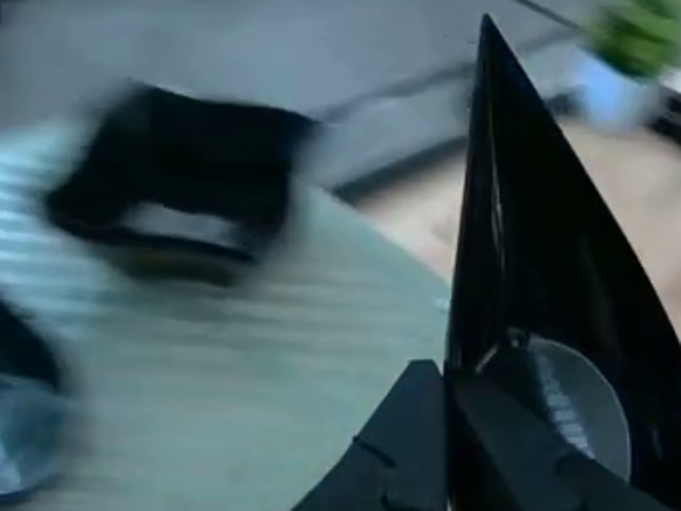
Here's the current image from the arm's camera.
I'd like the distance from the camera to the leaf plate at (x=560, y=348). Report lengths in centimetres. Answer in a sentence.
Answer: The photo places the leaf plate at (x=560, y=348) at a depth of 11.3 centimetres.
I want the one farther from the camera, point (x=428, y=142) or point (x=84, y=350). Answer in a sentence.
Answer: Depth comparison of point (x=428, y=142) and point (x=84, y=350): the farther is point (x=428, y=142).
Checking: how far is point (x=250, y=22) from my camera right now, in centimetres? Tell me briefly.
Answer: Point (x=250, y=22) is at a depth of 273.3 centimetres.
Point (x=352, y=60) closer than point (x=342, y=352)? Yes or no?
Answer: No.
